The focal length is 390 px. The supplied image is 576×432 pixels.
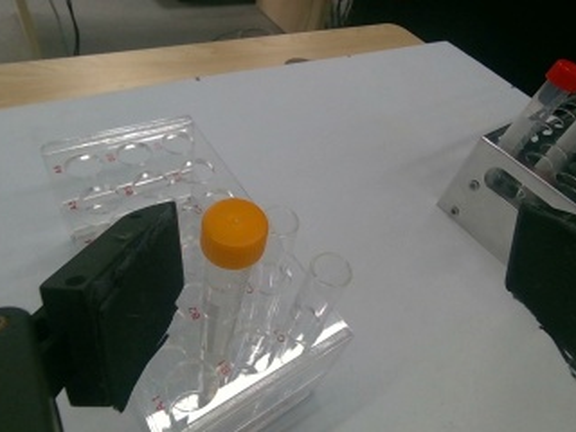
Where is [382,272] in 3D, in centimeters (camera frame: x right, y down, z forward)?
(6.6, 3.9, 26.9)

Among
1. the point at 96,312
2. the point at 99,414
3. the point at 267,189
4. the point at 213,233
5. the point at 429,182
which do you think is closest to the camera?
the point at 96,312

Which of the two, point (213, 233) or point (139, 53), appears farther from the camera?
point (139, 53)

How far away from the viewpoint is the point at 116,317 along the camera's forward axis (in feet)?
0.221

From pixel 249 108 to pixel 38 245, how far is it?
8.26 inches

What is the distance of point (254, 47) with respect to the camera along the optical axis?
0.492 m

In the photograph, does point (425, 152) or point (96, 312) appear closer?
point (96, 312)

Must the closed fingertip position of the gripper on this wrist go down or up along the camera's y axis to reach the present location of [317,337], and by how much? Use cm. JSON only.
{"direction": "down", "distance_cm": 4.2}

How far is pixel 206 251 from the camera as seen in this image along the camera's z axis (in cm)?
12.1

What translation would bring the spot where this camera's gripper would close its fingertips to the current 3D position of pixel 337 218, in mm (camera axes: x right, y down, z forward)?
(23, -4, 184)

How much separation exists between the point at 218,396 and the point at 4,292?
154 millimetres

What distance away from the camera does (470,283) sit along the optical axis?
0.277 metres

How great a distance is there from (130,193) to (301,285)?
0.304 ft

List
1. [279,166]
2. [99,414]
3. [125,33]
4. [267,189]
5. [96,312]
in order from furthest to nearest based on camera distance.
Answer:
[125,33]
[279,166]
[267,189]
[99,414]
[96,312]

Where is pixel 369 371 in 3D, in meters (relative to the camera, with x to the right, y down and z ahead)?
(0.047, 0.089, 0.221)

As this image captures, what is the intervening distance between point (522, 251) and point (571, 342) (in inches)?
0.88

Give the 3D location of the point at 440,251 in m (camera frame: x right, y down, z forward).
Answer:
(0.116, 0.027, 0.293)

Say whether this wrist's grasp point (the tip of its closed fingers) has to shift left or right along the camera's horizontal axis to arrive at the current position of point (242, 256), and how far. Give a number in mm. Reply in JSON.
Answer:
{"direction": "left", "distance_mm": 29}

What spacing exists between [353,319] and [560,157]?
0.635 feet

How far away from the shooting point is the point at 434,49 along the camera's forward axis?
1.785ft

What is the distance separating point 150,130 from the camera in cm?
21.6

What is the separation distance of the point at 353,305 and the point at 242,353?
0.387 feet

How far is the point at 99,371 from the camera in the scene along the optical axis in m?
0.065

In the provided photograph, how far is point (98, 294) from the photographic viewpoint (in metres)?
0.063

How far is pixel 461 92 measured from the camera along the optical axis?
472mm

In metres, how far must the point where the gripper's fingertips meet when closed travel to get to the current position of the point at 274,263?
0.066

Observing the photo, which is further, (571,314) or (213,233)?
(213,233)
